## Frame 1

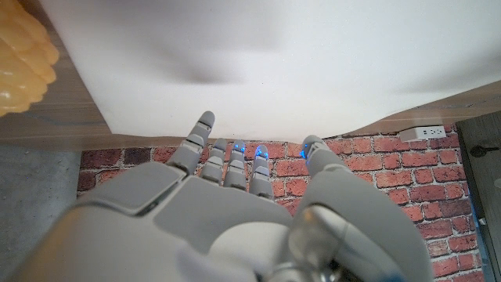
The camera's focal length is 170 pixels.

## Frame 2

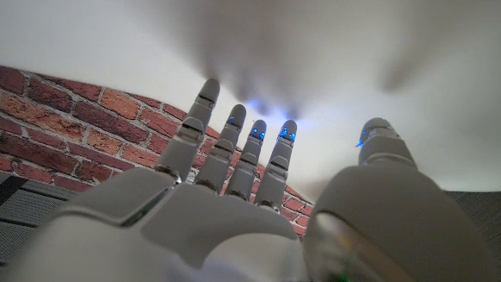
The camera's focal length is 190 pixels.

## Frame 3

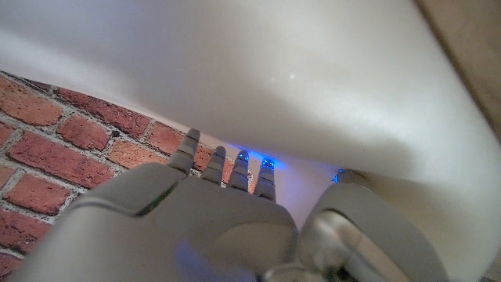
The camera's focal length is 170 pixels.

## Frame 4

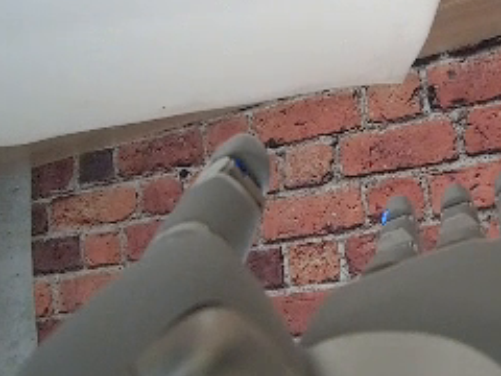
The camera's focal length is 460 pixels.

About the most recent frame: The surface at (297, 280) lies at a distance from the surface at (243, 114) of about 264 millimeters.
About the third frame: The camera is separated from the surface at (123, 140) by 425 millimeters.
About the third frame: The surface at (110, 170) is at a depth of 411 millimeters.
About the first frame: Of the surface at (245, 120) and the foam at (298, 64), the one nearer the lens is the foam at (298, 64).
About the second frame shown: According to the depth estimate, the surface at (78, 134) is 559 millimeters from the camera.
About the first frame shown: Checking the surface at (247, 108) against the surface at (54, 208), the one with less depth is the surface at (247, 108).
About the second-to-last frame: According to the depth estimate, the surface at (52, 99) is 384 millimeters from the camera.
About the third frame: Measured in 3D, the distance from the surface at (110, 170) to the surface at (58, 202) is 107 millimeters.
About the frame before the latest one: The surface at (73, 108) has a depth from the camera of 395 millimeters.
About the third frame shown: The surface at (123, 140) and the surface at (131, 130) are 28 millimeters apart.
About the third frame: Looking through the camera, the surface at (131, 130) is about 432 millimeters away.
